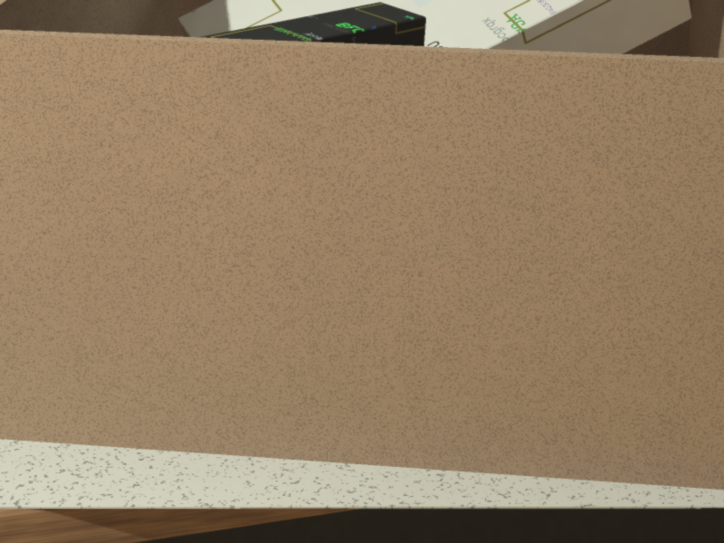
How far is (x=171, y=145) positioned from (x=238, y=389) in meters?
0.133

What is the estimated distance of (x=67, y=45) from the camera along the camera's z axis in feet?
2.458

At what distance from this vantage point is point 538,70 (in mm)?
725

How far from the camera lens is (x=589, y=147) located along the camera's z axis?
0.736 metres

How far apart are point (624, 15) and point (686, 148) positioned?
0.949ft

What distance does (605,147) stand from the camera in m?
0.735

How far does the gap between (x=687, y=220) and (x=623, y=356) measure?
0.251ft

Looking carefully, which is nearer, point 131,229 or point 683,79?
point 683,79

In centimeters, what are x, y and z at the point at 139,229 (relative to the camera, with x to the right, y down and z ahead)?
(-10.9, -2.1, 78.2)

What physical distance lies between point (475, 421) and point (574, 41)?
303 mm

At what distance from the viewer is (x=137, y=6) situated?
3.478 ft

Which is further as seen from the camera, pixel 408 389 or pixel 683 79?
pixel 408 389

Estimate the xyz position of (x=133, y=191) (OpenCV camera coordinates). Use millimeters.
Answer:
(-111, -39, 775)

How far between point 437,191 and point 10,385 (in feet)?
0.821

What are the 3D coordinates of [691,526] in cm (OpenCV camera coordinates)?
(38.7, 29.9, 187.0)

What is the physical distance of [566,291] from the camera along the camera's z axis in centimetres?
76.6

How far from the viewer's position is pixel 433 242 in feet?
2.509

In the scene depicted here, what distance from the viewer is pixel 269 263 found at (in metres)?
0.781

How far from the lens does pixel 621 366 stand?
0.778 meters

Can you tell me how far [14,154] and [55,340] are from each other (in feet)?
0.331
